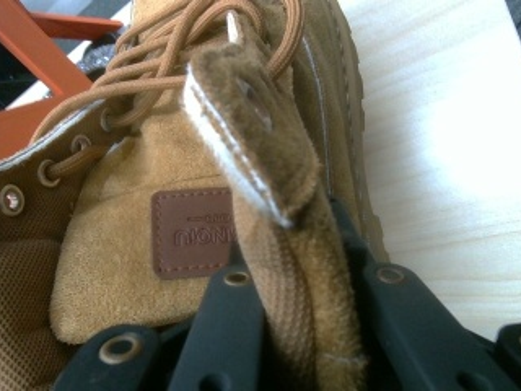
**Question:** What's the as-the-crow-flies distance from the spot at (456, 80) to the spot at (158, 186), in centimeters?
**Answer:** 19.2 cm.

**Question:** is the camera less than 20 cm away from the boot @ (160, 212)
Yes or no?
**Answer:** Yes.

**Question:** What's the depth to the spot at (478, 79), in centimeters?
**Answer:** 20.7 cm.

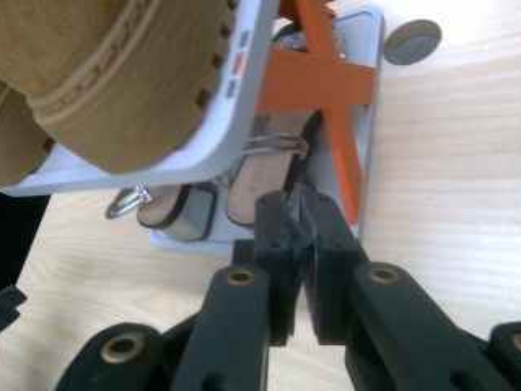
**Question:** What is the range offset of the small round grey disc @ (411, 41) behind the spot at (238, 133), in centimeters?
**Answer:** 16.8 cm.

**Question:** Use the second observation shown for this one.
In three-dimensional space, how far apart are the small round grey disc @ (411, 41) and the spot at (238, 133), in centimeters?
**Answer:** 24.7 cm.

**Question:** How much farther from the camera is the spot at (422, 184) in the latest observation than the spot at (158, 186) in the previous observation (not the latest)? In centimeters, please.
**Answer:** 15.6 cm.

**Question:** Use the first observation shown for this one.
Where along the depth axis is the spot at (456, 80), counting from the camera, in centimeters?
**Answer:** 21.2 cm.

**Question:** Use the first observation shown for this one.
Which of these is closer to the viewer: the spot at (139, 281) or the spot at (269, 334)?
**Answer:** The spot at (269, 334).

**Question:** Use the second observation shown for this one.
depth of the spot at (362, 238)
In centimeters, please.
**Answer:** 27.9 cm.

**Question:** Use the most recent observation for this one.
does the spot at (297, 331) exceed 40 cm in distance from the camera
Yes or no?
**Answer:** No.

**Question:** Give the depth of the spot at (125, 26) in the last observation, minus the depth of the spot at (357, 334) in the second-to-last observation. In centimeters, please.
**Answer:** 5.7 cm.

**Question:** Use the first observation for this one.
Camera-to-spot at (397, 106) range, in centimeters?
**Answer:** 22.9 cm.

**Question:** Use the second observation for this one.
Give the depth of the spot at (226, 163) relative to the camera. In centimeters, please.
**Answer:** 14.8 cm.

